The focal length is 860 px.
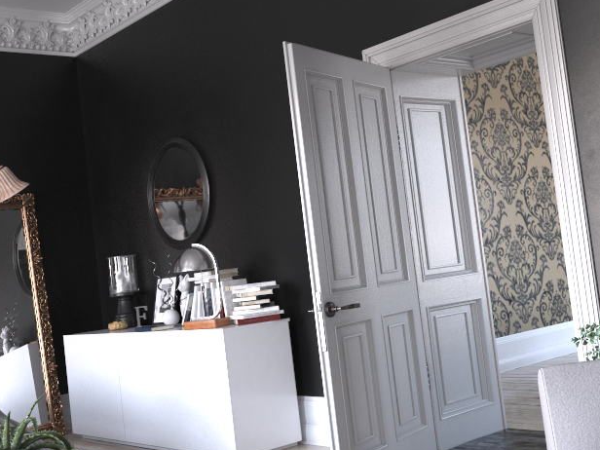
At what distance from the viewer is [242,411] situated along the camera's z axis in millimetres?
5667

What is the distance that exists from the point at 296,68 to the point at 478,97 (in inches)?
183

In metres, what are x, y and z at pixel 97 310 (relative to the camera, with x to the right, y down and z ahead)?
(-1.93, 0.81, 8.28)

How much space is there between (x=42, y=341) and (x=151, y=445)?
5.86 ft

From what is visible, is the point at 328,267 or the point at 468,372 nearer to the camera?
the point at 328,267

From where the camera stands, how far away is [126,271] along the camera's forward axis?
748 cm

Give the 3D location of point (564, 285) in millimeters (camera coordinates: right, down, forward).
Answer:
(2833, 651, 9249)

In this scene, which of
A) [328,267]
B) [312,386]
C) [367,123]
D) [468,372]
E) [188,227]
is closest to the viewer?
[328,267]

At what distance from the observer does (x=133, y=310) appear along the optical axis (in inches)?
296

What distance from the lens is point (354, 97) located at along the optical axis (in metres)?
4.87

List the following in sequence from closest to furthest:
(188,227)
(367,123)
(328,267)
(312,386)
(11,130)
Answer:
(328,267), (367,123), (312,386), (188,227), (11,130)

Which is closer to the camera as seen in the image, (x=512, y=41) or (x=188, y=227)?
(x=512, y=41)

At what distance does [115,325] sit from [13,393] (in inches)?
45.4

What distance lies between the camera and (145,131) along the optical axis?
751cm

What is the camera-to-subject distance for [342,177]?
15.3 feet

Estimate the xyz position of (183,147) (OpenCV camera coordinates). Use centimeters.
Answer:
(-94, -63, 698)

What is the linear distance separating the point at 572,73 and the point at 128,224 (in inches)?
182

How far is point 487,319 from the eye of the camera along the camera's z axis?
5659 millimetres

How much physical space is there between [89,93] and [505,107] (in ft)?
13.8

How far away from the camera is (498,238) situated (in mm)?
8603

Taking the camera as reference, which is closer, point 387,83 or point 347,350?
point 347,350

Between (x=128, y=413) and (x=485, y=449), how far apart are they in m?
2.86

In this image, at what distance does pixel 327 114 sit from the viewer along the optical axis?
465cm
